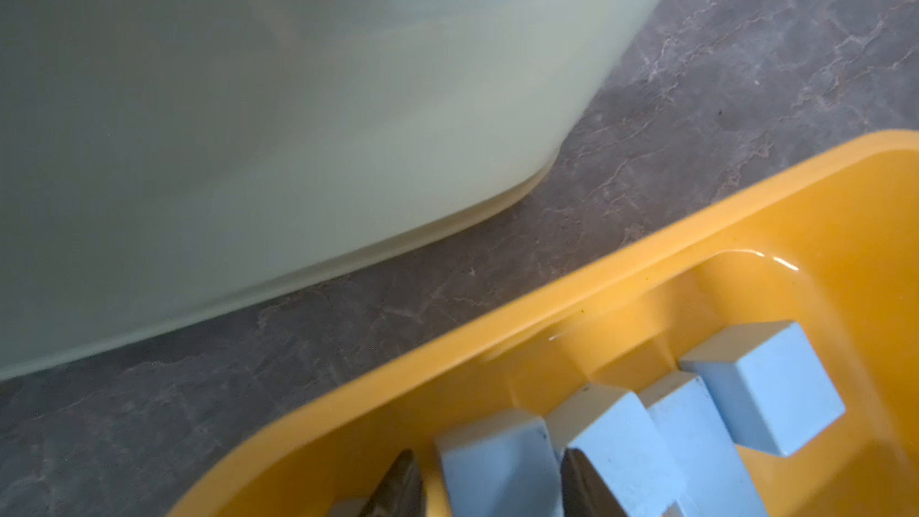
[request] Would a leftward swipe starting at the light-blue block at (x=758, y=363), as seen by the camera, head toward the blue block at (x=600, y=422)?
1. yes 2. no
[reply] 1
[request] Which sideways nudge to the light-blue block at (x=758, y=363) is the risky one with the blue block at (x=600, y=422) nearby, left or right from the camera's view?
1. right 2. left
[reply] 2
